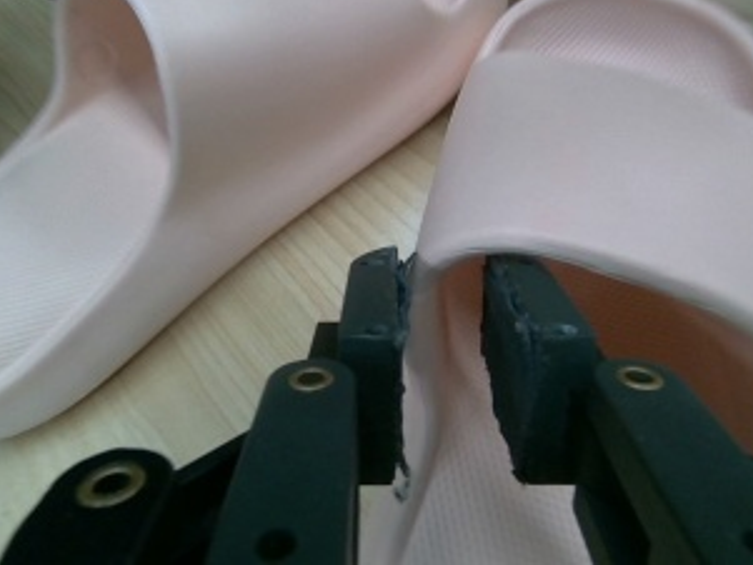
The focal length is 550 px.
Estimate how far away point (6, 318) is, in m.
0.169
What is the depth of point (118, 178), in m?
0.189
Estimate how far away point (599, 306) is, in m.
0.158
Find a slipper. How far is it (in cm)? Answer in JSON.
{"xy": [251, 76], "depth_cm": 14.8}
